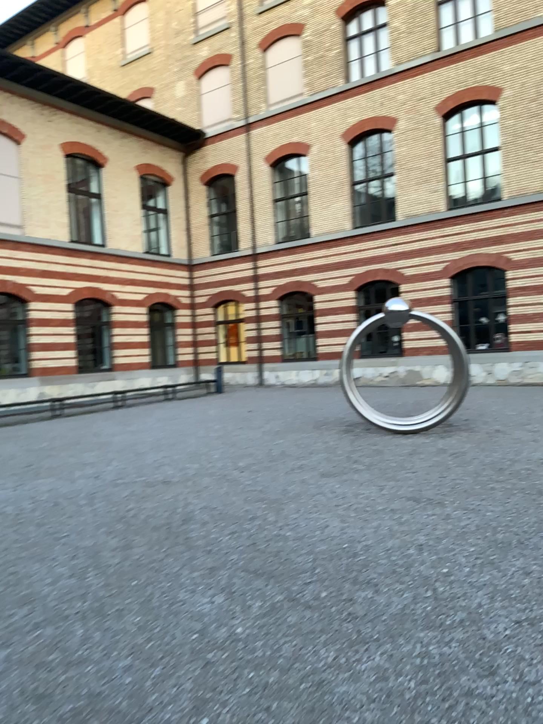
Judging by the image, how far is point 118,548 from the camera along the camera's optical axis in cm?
462

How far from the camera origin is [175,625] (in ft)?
10.9

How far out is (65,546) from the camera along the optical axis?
15.6 feet

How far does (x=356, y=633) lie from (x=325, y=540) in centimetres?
145

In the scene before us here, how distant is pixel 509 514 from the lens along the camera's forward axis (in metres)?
4.76

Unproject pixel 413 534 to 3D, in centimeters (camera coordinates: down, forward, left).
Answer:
(137, 457, -108)

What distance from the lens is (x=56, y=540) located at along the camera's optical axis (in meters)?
4.89

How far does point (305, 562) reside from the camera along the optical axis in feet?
13.7

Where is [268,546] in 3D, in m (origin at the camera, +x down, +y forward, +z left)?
(1.44, 4.53, 0.01)

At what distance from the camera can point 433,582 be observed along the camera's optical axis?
369 centimetres

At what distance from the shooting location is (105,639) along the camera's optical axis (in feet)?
10.5

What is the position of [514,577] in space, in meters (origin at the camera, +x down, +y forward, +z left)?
(1.35, 3.66, -1.48)

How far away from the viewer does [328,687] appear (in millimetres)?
2678

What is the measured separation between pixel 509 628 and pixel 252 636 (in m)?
1.32
